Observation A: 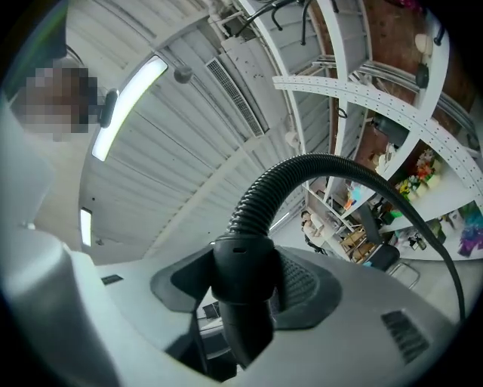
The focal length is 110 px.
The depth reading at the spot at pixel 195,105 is 1.30 meters.
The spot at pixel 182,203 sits 2.27 meters from the camera.
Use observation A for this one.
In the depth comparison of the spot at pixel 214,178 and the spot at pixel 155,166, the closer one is the spot at pixel 155,166.
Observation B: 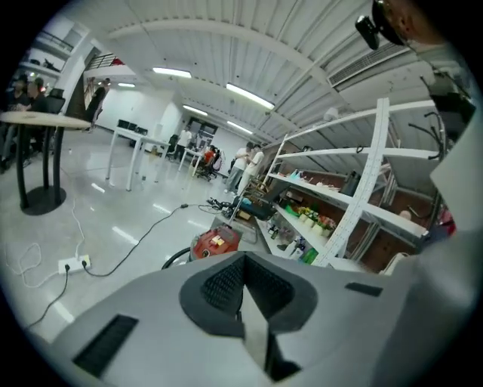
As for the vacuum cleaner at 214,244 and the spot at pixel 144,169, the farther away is the spot at pixel 144,169.
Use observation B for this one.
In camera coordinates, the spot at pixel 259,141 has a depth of 5.76 meters.
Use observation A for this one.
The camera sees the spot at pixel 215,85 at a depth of 1.22 meters.
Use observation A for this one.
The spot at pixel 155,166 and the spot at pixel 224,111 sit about 1.37 meters from each other.
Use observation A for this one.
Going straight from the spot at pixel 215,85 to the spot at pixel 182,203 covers 2.21 meters.
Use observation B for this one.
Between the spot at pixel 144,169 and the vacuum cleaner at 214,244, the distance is 2.86 meters.
